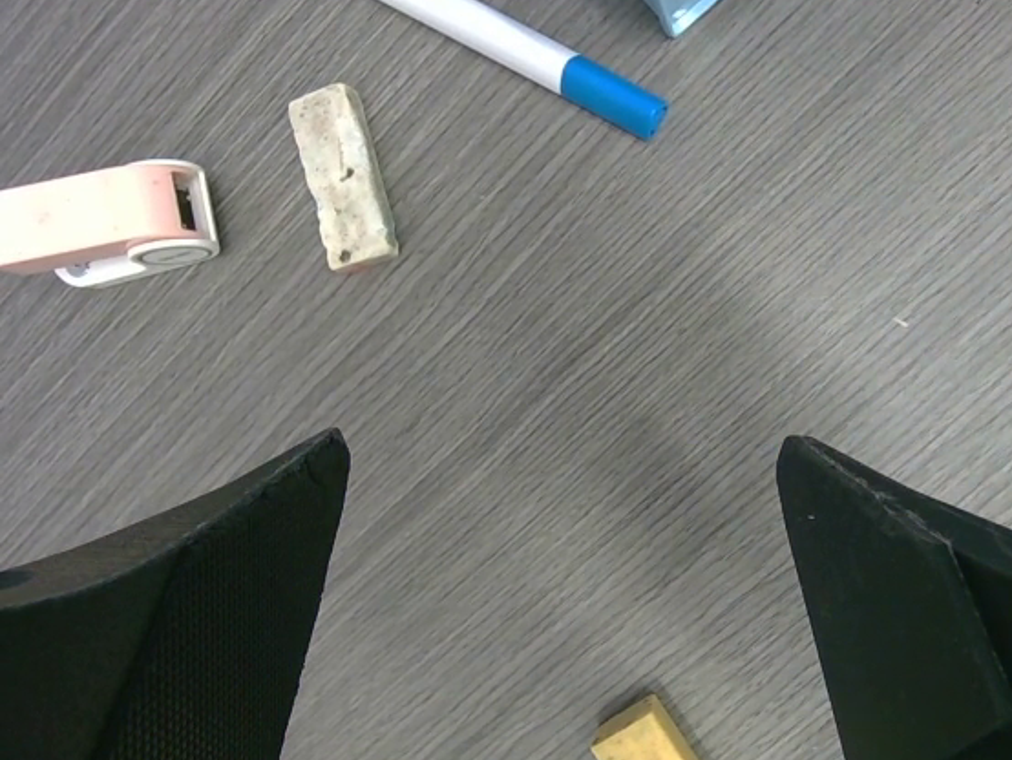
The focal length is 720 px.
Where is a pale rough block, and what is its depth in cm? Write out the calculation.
Pixel: (331, 132)
Opposite edges: (321, 90), (366, 265)
Span in pixels = √((366 - 321)² + (265 - 90)²) = 181 px
True span ≈ 5.5 cm
Distance from the camera = focal length · true span / span in pixels = 720 · 5.5 / 181 = 21.9 cm
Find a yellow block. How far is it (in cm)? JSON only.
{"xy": [643, 753], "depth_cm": 19.8}
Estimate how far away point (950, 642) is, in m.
0.09
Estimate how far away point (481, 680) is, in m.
0.22
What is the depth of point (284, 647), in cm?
11.6
